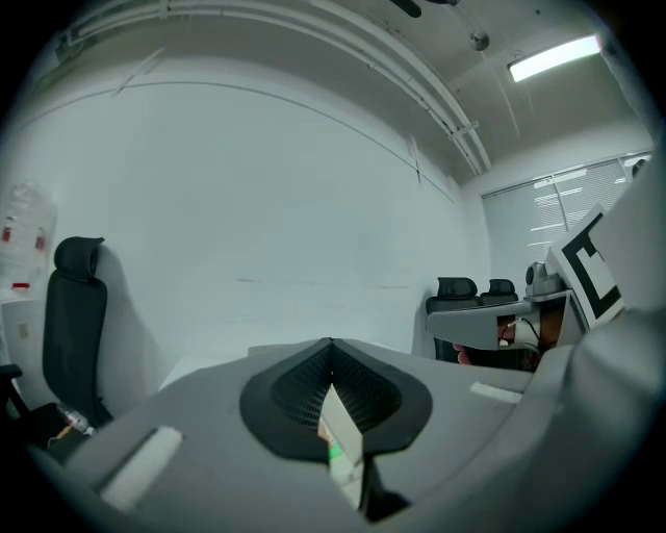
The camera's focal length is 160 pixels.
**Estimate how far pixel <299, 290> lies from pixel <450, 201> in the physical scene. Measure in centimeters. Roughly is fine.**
Looks like 212 centimeters.

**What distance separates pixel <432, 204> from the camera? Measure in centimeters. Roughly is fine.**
Depth: 136 centimeters.

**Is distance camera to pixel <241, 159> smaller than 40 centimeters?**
No

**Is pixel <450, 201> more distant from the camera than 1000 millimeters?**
Yes

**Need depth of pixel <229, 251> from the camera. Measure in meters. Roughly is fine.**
It's about 0.54 meters away.

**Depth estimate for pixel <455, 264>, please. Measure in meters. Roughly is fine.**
Estimated at 1.51 meters.

